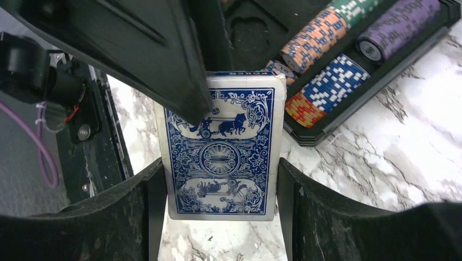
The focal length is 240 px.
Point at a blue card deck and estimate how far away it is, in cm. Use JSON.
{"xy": [220, 153], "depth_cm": 12.4}
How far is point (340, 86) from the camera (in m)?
0.243
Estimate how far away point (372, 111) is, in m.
0.287
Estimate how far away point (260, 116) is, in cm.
11.5
